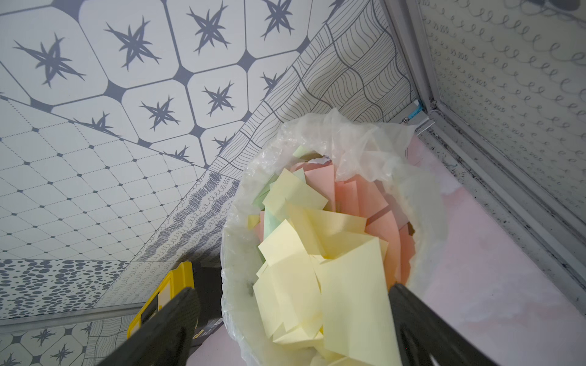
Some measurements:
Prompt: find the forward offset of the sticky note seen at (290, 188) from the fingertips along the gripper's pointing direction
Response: The fingertips would draw even with the sticky note seen at (290, 188) after a forward move of 0.153 m.

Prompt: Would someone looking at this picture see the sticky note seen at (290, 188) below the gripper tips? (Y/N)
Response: N.

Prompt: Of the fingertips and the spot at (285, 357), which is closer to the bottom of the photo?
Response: The spot at (285, 357) is closer to the bottom edge than the fingertips.

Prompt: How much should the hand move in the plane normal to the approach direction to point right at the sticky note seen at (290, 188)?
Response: In the gripper's own frame, pointing the fingers straight at the sticky note seen at (290, 188) calls for a shift of 0.002 m to the left and 0.032 m down.

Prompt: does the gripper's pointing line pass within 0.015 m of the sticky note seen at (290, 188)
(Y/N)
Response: N

